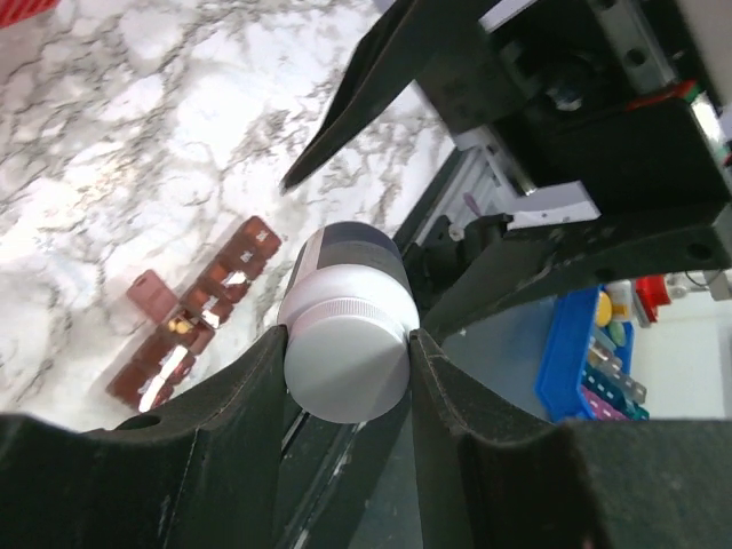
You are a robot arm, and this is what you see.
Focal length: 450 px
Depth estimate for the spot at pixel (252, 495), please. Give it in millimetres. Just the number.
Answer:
88
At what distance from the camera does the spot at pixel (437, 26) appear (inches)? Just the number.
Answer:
5.5
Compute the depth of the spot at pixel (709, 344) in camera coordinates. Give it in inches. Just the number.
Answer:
94.0
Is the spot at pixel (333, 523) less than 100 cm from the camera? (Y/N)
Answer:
Y.
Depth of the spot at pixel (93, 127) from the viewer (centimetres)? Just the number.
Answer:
36.1
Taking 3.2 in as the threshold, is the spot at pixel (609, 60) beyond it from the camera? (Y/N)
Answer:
Y.
